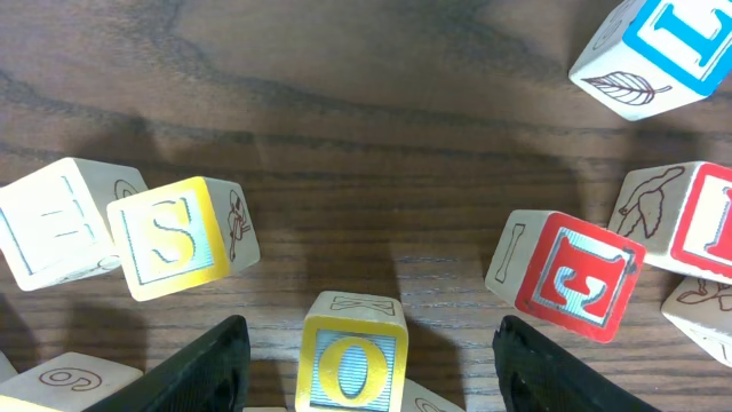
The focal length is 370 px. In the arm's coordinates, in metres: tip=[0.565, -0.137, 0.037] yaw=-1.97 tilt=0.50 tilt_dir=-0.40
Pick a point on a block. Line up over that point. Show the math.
Block: pixel (565, 264)
Spot straight below the gripper: (365, 328)
Error right in the picture ≈ 0.056 m
Error up in the picture ≈ 0.018 m
Picture right, in the arm's axes = (cos(yaw), sin(yaw)) = (cos(-1.97), sin(-1.97)) = (-0.389, -0.921)
Picture up, in the arm's axes = (-sin(yaw), cos(yaw)) = (0.921, -0.389)
Move = error right × picture right + error up × picture up = 0.056 × (-0.389, -0.921) + 0.018 × (0.921, -0.389) = (-0.005, -0.059) m
New position = tip + move = (0.565, -0.137) + (-0.005, -0.059) = (0.560, -0.196) m
Length of the move = √((-0.005)² + (-0.059)²) = 0.059 m
Lined up before the move (within 0.02 m)? 0.059 ≥ 0.02, so no
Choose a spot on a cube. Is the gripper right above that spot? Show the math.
Cube: pixel (181, 223)
Spot straight below the gripper: (365, 328)
Error right in the picture ≈ -0.052 m
Error up in the picture ≈ 0.029 m
Picture right, in the arm's axes = (cos(yaw), sin(yaw)) = (cos(-1.97), sin(-1.97)) = (-0.389, -0.921)
Picture up, in the arm's axes = (-sin(yaw), cos(yaw)) = (0.921, -0.389)
Move = error right × picture right + error up × picture up = -0.052 × (-0.389, -0.921) + 0.029 × (0.921, -0.389) = (0.047, 0.037) m
New position = tip + move = (0.565, -0.137) + (0.047, 0.037) = (0.612, -0.100) m
Length of the move = √(0.047² + 0.037²) = 0.060 m
Lined up (within 0.02 m)? 0.060 ≥ 0.02, so no
